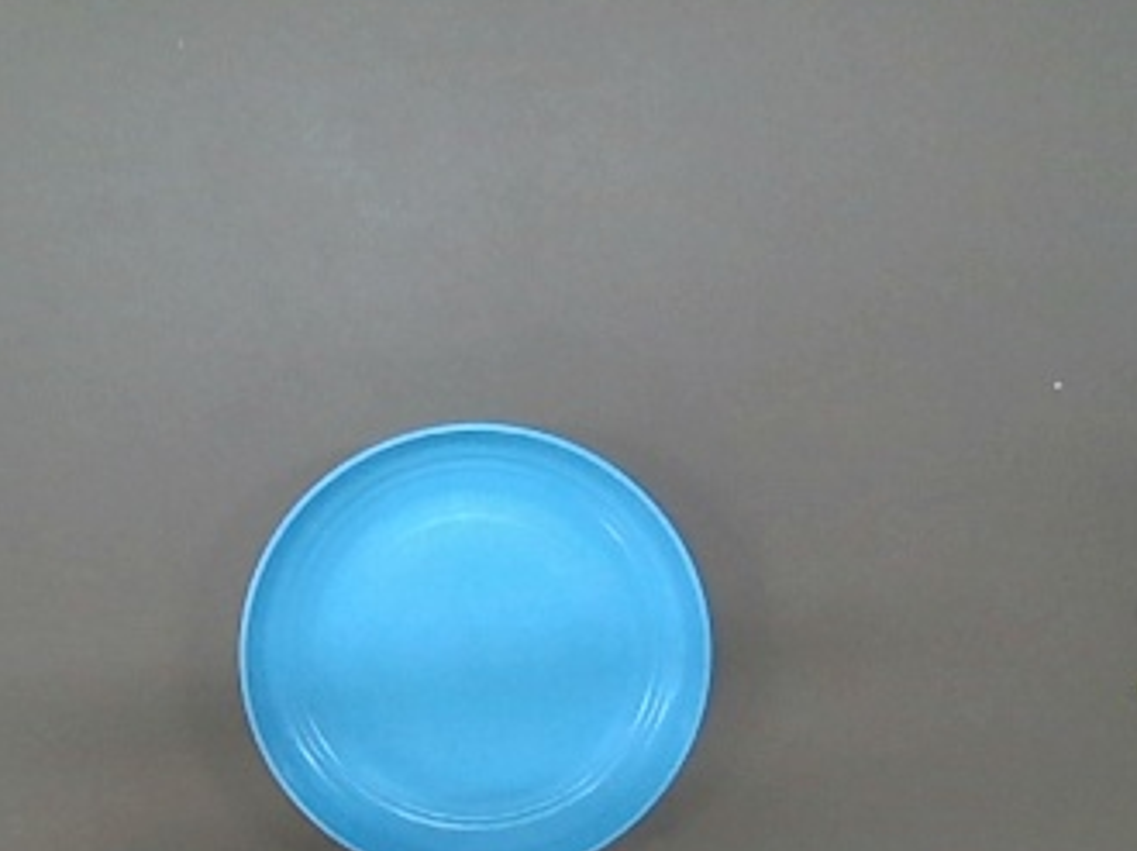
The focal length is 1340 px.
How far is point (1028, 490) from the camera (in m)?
0.579
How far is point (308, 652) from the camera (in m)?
0.571
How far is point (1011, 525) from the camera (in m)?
0.580
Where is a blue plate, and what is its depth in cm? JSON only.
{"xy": [477, 618], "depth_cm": 57.3}
